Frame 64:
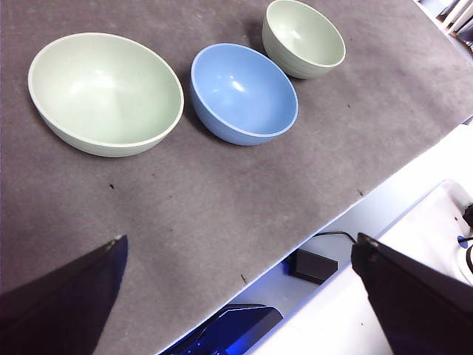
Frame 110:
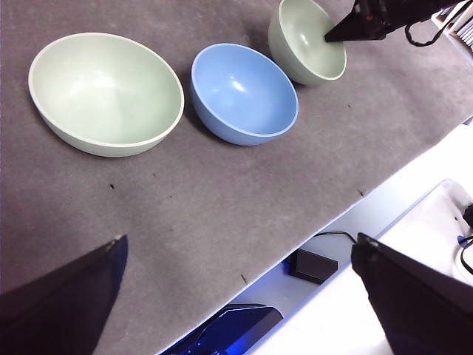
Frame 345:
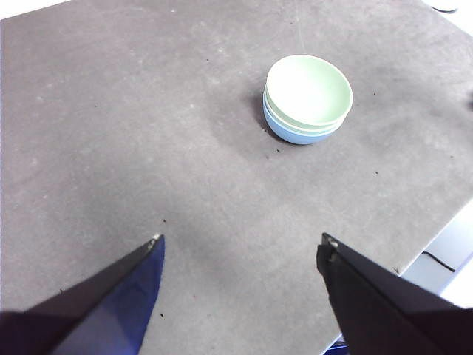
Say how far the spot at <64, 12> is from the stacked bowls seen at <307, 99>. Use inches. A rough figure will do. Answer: 20
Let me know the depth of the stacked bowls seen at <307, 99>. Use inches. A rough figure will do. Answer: 24
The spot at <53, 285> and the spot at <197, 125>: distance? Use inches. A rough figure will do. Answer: 12
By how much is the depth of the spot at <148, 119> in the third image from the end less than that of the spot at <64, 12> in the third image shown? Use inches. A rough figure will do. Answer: 12
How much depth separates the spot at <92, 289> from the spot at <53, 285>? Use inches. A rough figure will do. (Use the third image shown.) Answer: 13
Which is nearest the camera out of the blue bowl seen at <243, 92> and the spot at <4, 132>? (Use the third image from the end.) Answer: spot at <4, 132>
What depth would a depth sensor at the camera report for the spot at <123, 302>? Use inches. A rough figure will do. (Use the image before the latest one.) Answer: 11
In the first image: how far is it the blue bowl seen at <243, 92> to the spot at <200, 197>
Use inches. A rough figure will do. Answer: 7
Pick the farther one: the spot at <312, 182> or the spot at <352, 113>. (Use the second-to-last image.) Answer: spot at <352, 113>
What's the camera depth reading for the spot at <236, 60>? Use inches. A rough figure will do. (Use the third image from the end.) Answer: 17
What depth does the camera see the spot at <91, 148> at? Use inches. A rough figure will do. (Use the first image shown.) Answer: 12
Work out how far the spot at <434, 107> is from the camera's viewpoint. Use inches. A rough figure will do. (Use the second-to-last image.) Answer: 27
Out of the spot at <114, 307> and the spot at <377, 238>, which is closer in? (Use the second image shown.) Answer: spot at <114, 307>
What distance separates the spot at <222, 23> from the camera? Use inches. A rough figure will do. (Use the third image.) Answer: 28
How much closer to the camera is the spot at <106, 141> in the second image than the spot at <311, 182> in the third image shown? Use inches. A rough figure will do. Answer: 8
